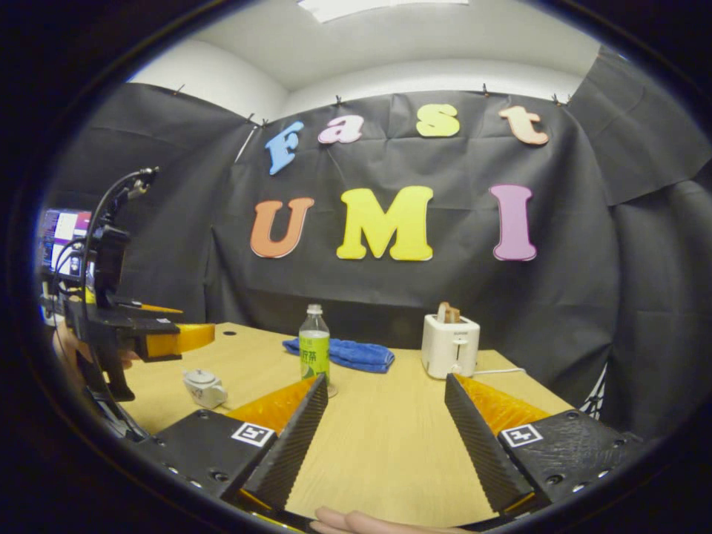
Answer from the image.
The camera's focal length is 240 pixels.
does the spot at column 394, row 96 sit closer to the lens than the toaster @ column 449, row 345 does
Write 1 for yes and 0 for no.

0

does the spot at column 501, row 144 sit closer to the lens than the bottle @ column 314, row 348 does
Write 1 for yes and 0 for no.

0

does the spot at column 256, row 200 sit closer to the lens than the spot at column 458, row 250 does
Write 1 for yes and 0 for no.

0

